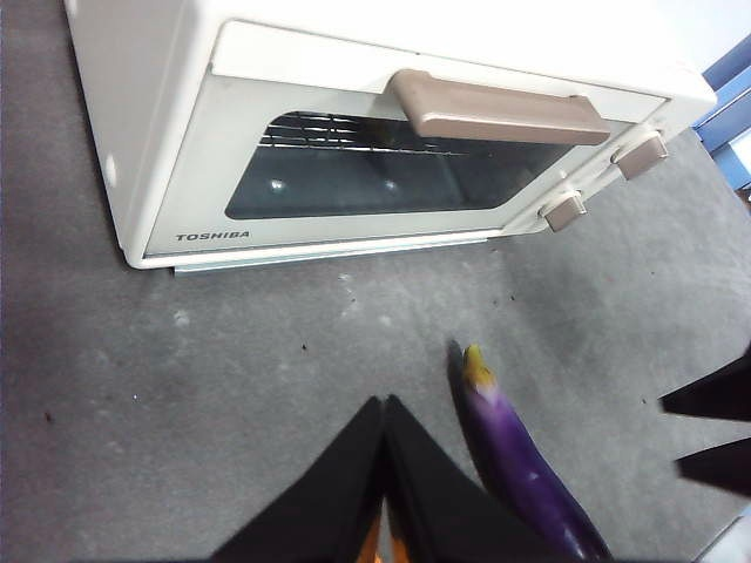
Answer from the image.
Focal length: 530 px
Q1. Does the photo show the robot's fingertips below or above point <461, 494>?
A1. above

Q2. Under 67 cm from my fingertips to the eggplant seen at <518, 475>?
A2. yes

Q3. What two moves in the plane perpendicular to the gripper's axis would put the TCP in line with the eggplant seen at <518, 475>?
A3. 9.1 cm right, 18.5 cm down

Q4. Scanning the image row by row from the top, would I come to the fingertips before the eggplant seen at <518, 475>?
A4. yes

